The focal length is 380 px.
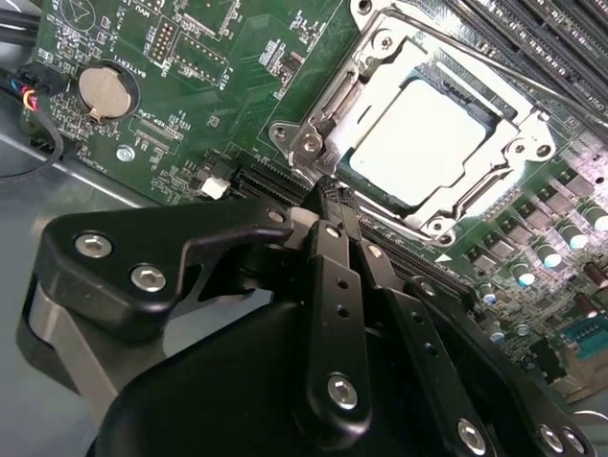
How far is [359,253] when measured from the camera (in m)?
0.121

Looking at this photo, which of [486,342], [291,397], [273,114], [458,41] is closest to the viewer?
[291,397]

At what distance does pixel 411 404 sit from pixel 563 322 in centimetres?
18.9

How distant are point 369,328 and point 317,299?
0.069ft

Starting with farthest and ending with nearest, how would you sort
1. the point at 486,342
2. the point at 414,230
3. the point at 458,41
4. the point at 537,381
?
the point at 537,381, the point at 414,230, the point at 458,41, the point at 486,342

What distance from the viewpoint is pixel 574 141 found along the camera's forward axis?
153mm

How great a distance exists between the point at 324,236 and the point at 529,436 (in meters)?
0.068

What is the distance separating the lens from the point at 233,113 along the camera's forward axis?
0.155m

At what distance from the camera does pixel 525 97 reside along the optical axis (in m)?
0.145

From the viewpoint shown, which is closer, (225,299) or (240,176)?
(225,299)

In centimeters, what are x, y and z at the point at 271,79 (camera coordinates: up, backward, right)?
(5.7, -14.6, -1.2)

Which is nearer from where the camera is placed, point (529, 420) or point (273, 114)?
point (529, 420)

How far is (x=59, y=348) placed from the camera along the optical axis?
0.233 ft

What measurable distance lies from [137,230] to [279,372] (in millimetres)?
41

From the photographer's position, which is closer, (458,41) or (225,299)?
(225,299)

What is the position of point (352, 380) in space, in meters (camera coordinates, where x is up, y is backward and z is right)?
(-0.026, -0.066, 0.008)

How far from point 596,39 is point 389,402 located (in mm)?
143

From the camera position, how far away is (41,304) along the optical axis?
0.070 metres

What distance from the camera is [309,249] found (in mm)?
110

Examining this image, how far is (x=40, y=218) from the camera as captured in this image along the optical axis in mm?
144

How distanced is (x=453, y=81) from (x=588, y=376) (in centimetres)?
18.0

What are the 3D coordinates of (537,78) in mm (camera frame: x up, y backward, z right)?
(56, -139, 87)

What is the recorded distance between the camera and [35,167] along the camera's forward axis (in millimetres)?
157
